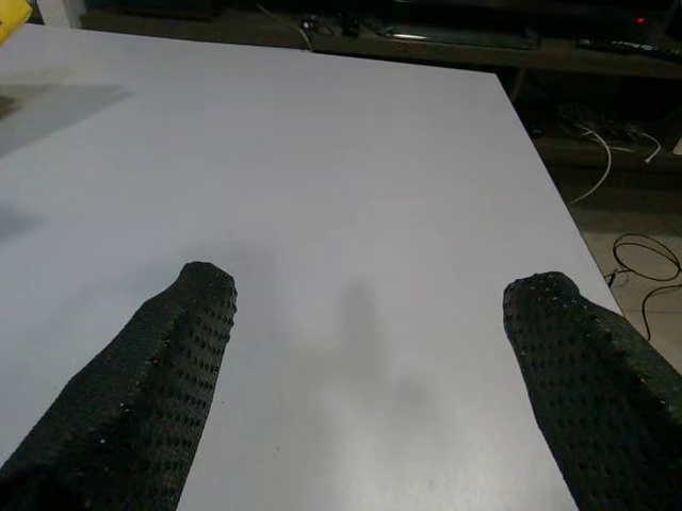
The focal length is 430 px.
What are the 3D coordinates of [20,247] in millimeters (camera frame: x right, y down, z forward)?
(-184, -3, 246)

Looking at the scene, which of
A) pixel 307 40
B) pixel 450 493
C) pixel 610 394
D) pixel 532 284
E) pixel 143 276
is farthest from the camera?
pixel 307 40

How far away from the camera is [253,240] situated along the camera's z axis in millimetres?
266

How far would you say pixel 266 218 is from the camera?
283 millimetres

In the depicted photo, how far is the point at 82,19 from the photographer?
41.07 inches

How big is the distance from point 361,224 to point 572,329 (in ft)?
0.704

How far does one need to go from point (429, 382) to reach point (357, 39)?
104.4 centimetres

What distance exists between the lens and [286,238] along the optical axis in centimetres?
26.9

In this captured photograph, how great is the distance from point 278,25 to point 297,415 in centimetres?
112.8

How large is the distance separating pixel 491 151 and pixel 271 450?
0.321 meters

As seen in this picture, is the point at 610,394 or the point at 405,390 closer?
the point at 610,394

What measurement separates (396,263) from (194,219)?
0.132m

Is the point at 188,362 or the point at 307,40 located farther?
the point at 307,40

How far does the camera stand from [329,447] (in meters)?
0.175

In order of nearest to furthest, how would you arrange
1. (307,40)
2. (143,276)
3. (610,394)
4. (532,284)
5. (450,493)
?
1. (610,394)
2. (532,284)
3. (450,493)
4. (143,276)
5. (307,40)

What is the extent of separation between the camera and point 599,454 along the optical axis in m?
0.068

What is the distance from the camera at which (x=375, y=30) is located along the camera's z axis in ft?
3.665

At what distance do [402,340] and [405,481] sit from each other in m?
0.068

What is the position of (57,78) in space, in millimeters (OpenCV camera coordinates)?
(-290, -179, 437)

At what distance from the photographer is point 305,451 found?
0.172m

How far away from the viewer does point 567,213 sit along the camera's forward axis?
1.067ft

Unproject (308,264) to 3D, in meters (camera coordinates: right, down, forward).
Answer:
(-0.019, 0.007, 0.253)
